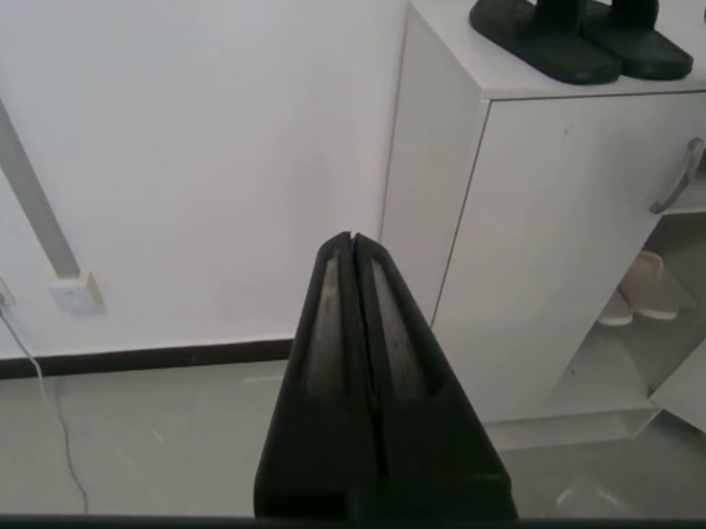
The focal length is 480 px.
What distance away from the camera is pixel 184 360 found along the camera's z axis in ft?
3.704

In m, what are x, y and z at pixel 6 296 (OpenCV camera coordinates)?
(-0.703, 0.064, 0.913)

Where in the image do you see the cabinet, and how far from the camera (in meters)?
[434, 191], 0.640 meters

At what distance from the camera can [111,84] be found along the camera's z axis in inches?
27.15

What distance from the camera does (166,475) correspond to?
986 millimetres

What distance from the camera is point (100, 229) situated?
851 mm

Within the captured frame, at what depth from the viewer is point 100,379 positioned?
3.592 feet

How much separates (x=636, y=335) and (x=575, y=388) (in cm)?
16.9

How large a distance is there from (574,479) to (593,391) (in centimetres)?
21.0

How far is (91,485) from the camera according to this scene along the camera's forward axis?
0.953 m

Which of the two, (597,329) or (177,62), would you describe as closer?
(177,62)

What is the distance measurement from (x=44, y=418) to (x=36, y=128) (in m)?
0.675

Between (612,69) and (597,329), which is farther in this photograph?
(597,329)

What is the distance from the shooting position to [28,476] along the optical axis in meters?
0.947

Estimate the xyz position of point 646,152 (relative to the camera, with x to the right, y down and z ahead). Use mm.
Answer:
(325, -125, 563)

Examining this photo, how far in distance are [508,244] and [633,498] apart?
0.814 meters

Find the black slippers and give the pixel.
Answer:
(581, 27)

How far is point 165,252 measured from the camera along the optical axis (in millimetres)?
912

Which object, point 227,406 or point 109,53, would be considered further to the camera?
point 227,406
